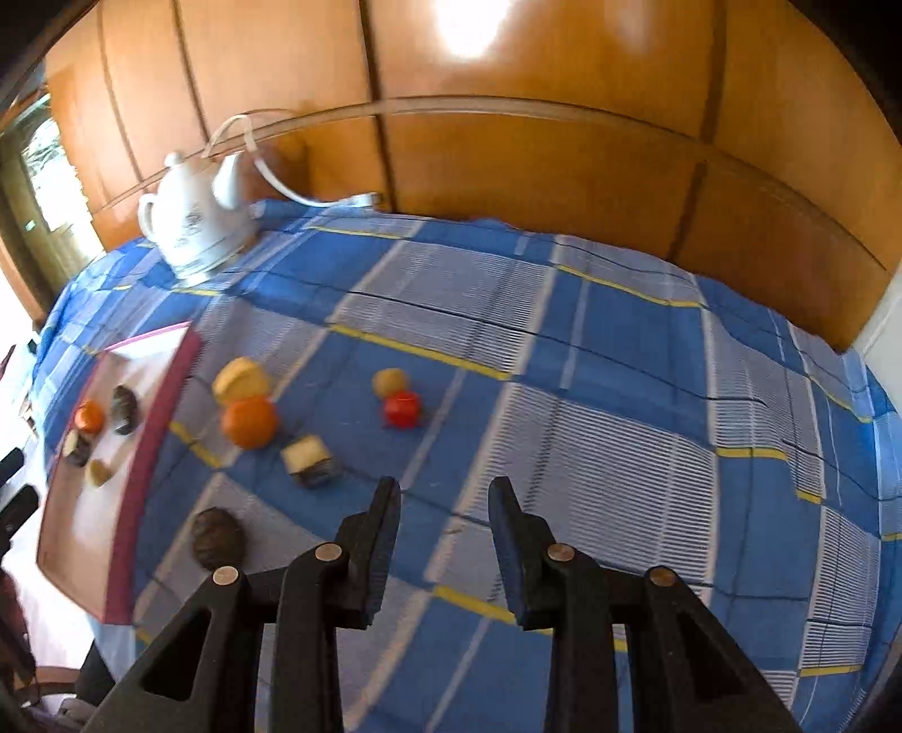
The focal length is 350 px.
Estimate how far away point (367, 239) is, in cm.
38.7
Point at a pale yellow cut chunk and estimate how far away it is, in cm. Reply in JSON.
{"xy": [242, 380], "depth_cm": 24.4}
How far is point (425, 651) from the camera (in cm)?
15.1
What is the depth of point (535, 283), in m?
0.316
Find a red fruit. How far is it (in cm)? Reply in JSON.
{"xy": [402, 408], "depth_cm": 22.6}
